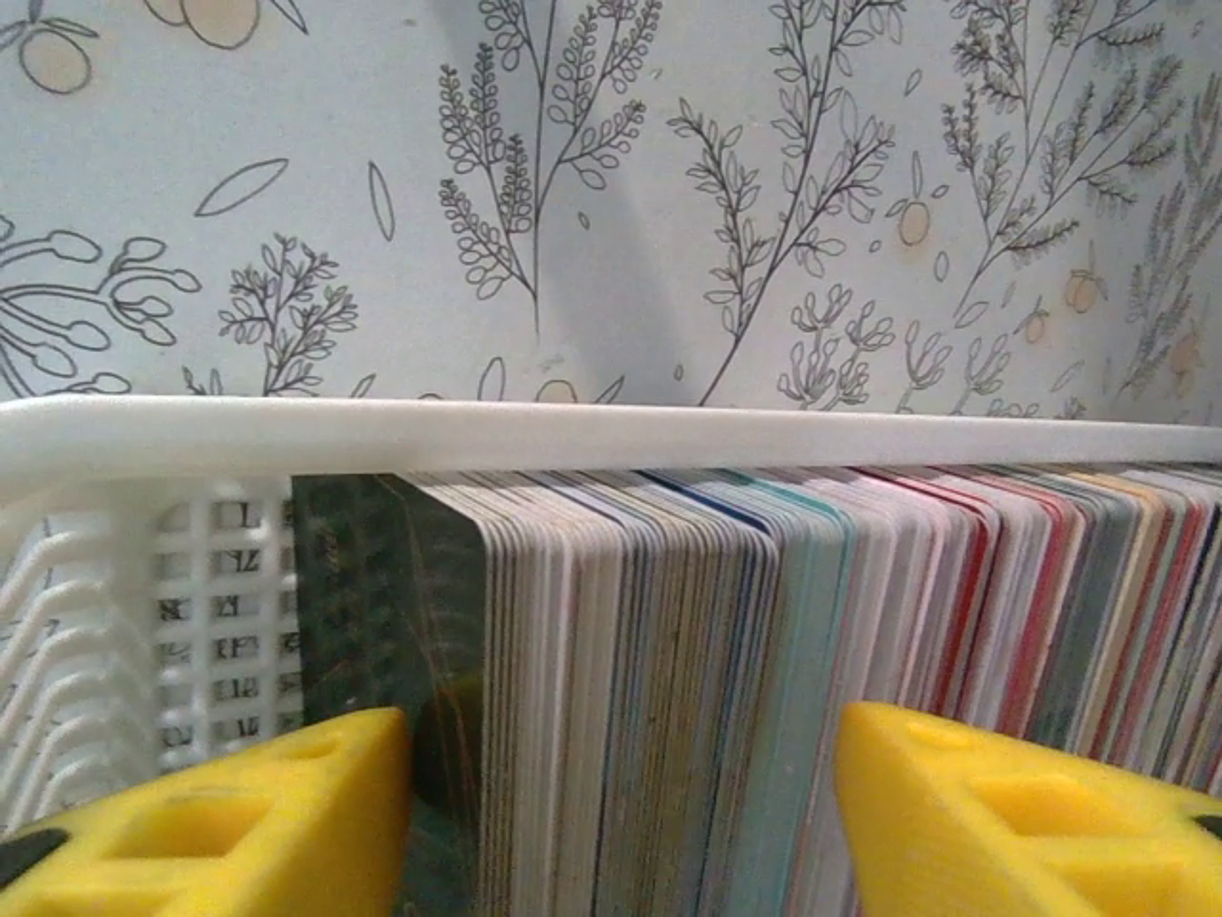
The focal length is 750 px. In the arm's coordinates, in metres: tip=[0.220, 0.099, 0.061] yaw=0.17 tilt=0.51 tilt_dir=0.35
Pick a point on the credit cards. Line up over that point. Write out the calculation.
Credit cards: pixel (764, 669)
Where the gripper would land: (626, 742)
Gap right in the picture ≈ 0.018 m
Gap up in the picture ≈ 0.008 m
Picture right, in the arm's axes = (cos(yaw), sin(yaw)) = (cos(0.17), sin(0.17)) = (0.986, 0.169)
Picture up, in the arm's axes = (-sin(yaw), cos(yaw)) = (-0.169, 0.986)
Move = gap right × picture right + gap up × picture up = 0.018 × (0.986, 0.169) + 0.008 × (-0.169, 0.986) = (0.016, 0.011) m
Goal = tip + move = (0.220, 0.099) + (0.016, 0.011) = (0.236, 0.110) m
Distance to move = √(0.016² + 0.011²) = 0.019 m
Lined up already (within 0.02 m)? 0.019 < 0.02, so yes
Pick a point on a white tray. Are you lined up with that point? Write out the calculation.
White tray: pixel (573, 436)
Where the gripper would land: (626, 742)
Gap right in the picture ≈ 0.000 m
Gap up in the picture ≈ 0.037 m
Picture right, in the arm's axes = (cos(yaw), sin(yaw)) = (cos(0.17), sin(0.17)) = (0.986, 0.169)
Picture up, in the arm's axes = (-sin(yaw), cos(yaw)) = (-0.169, 0.986)
Move = gap right × picture right + gap up × picture up = 0.000 × (0.986, 0.169) + 0.037 × (-0.169, 0.986) = (-0.006, 0.036) m
Goal = tip + move = (0.220, 0.099) + (-0.006, 0.036) = (0.214, 0.135) m
Distance to move = √((-0.006)² + 0.036²) = 0.036 m
Lined up (within 0.02 m)? 0.036 ≥ 0.02, so no
